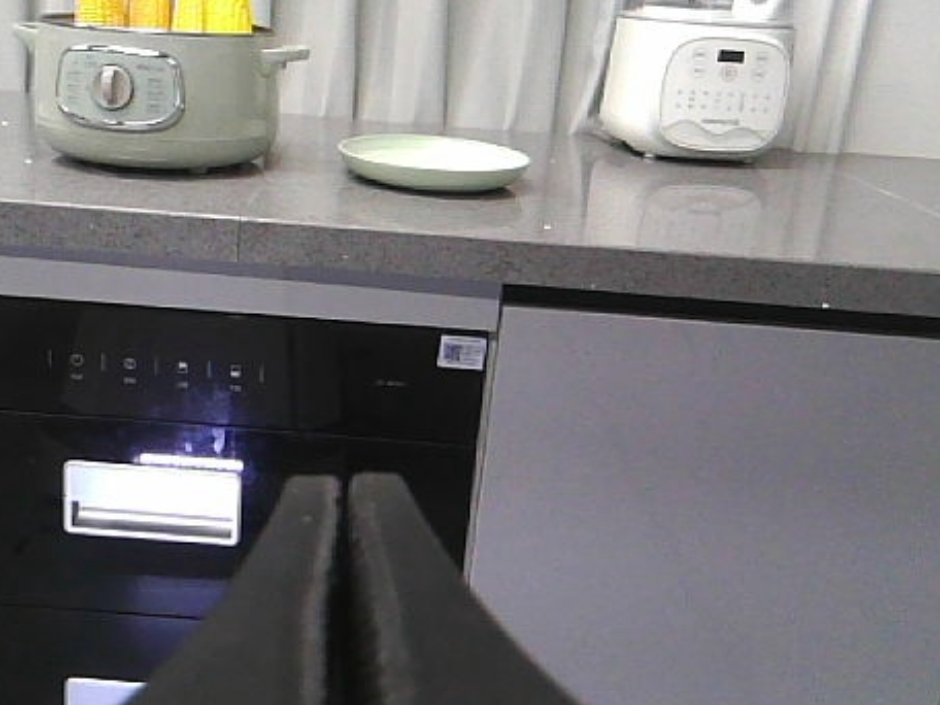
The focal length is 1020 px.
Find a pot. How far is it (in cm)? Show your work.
Pixel: (153, 99)
Edges: (34, 86), (276, 102)
Span in the image = sqrt((276 - 34)**2 + (102 - 86)**2) = 243 px
Actual span ~ 23.7 cm
Depth = focal length * actual span / span in the image = 1020 * 23.7 / 243 = 99.5 cm
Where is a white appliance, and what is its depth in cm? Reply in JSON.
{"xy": [703, 27], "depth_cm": 122.7}
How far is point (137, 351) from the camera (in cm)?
92.2
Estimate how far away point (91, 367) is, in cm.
92.8
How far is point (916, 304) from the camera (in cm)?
86.0
